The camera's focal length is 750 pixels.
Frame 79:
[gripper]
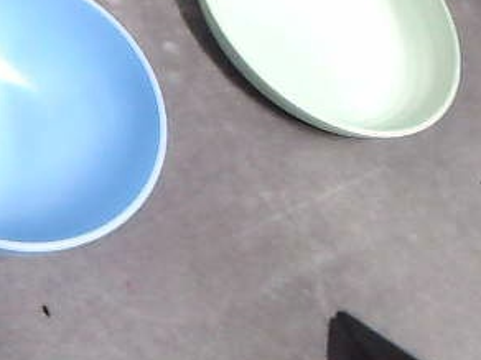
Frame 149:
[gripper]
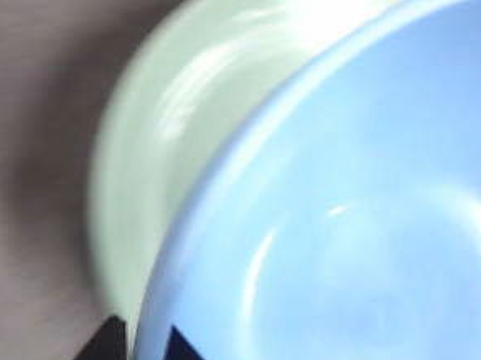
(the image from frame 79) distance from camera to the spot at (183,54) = 17.2 inches.
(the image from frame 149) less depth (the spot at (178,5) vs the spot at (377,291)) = The spot at (377,291).
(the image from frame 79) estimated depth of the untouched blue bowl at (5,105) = 13.8 inches.
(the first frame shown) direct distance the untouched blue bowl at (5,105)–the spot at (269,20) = 7.7 inches.
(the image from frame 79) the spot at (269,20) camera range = 18.9 inches.
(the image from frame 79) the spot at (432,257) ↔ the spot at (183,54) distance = 7.6 inches.
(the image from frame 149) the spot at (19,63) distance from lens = 10.7 inches.
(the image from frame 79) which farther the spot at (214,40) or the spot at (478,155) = The spot at (478,155).
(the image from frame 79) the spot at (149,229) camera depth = 14.8 inches.
